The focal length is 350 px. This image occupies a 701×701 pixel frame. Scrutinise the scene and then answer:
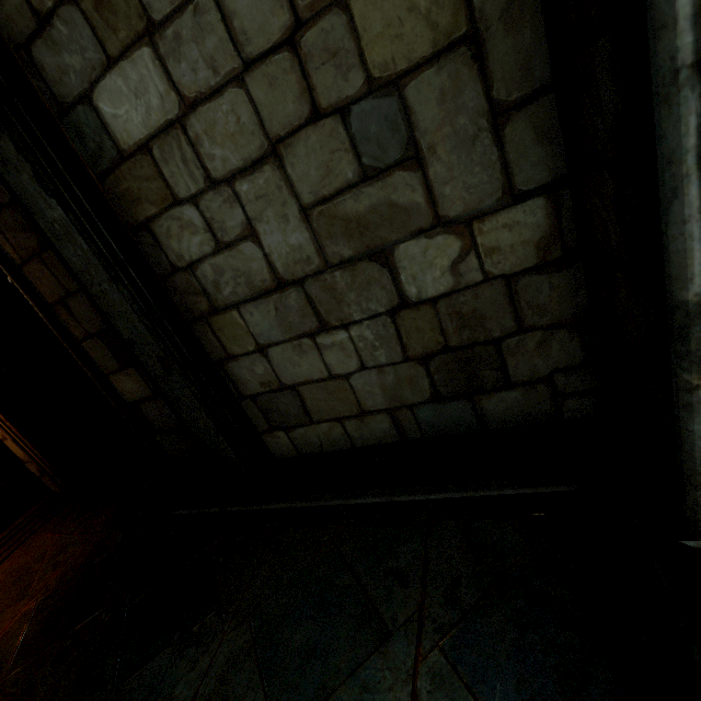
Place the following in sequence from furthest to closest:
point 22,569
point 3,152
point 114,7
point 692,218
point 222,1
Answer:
point 22,569 > point 3,152 > point 114,7 > point 222,1 > point 692,218

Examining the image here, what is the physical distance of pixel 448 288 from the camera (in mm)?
2062

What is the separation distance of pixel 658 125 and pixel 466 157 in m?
1.20

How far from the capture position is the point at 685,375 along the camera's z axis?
82 centimetres

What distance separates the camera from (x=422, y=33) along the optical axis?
5.03ft

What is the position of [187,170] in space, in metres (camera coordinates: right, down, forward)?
(-0.99, -1.09, 2.12)

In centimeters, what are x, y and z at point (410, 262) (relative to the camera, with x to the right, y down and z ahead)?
(35, -51, 204)

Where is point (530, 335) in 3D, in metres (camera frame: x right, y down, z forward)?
(1.06, -0.09, 2.06)

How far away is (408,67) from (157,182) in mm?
1621

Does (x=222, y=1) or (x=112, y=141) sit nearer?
(x=222, y=1)

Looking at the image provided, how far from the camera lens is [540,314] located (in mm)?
1986

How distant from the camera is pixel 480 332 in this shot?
2131 millimetres

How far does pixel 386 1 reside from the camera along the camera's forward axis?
1515 millimetres

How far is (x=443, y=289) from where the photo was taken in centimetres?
207

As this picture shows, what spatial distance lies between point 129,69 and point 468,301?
90.2 inches

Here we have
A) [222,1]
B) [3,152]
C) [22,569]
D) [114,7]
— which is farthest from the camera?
[22,569]

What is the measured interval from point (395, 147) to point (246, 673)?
115 inches

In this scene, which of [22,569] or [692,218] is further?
[22,569]

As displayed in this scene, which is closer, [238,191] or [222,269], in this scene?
[238,191]

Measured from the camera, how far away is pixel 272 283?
2348 mm

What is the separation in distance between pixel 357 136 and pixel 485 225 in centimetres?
80

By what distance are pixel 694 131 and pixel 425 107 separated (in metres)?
1.34

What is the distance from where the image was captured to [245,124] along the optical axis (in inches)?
75.5
